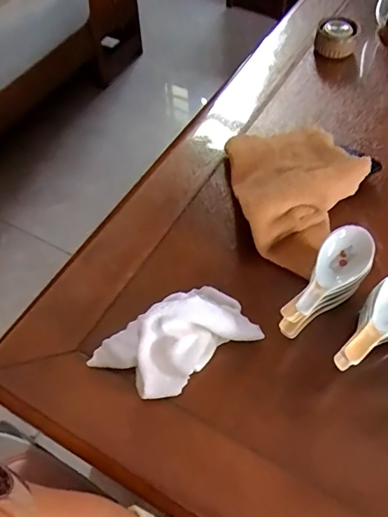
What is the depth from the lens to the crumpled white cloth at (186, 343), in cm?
41.8
